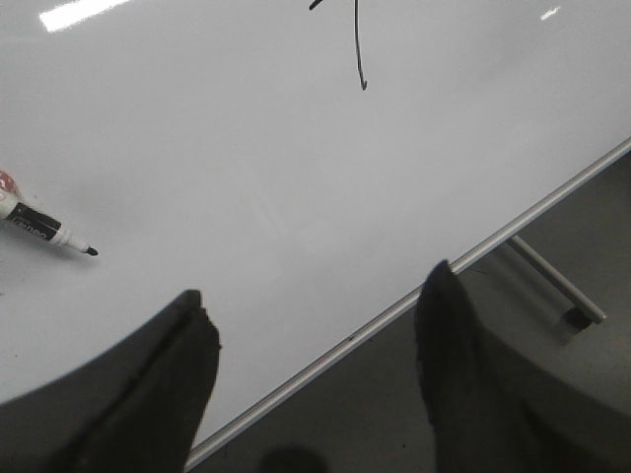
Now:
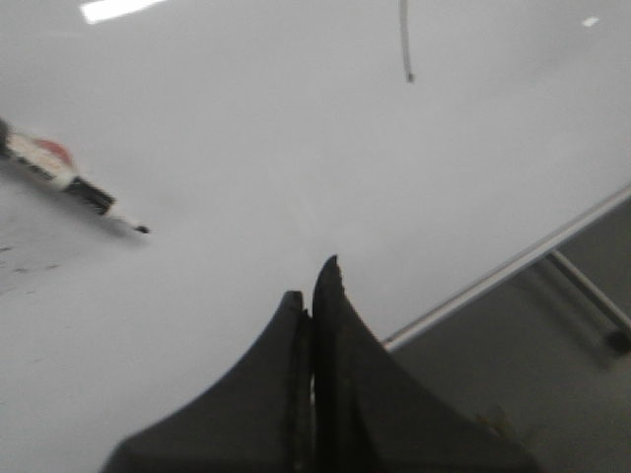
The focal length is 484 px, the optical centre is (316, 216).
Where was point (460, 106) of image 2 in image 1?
[414, 109]
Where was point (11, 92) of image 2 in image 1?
out of view
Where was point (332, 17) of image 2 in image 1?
[281, 26]
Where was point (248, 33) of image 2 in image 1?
[195, 45]
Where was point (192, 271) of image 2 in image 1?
[149, 289]
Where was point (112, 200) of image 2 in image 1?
[58, 224]
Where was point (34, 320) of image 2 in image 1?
out of view
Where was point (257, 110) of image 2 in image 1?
[208, 123]
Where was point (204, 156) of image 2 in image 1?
[155, 172]
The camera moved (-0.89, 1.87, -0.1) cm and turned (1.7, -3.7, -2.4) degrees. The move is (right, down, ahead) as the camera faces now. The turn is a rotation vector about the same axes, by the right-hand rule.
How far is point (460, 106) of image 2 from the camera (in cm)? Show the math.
Match in image 1: (414, 109)
Lens distortion: small
Without the rotation = (414, 109) rotated by (-1.7, 3.7, 2.4) degrees = (450, 127)
Parallax in y = 127 - 106 = 21 px
Pixels from centre = 127 - 216 = -89 px
Depth = (focal length × move down - pixels from centre × move ahead) / parallax = (484 × 1.87 - (-89) × (-0.1)) / 21 = (905.08 - 8.9) / 21 = 896.18 / 21 = 42.7 cm
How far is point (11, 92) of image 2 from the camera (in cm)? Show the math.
Match in image 1: out of view, so can't triangulate
Estimated depth ≈ 29.2 cm
